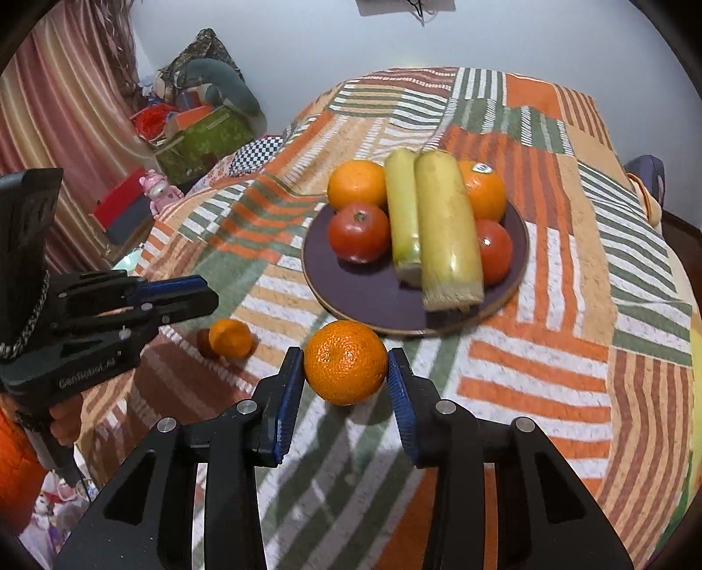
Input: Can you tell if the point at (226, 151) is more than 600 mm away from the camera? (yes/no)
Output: yes
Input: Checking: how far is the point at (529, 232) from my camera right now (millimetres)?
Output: ~192 mm
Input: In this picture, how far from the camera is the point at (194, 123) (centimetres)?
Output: ~104.1 cm
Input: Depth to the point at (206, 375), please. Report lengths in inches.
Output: ~7.5 in
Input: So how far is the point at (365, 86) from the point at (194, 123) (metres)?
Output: ~1.134 m
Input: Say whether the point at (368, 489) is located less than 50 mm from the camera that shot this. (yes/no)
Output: no
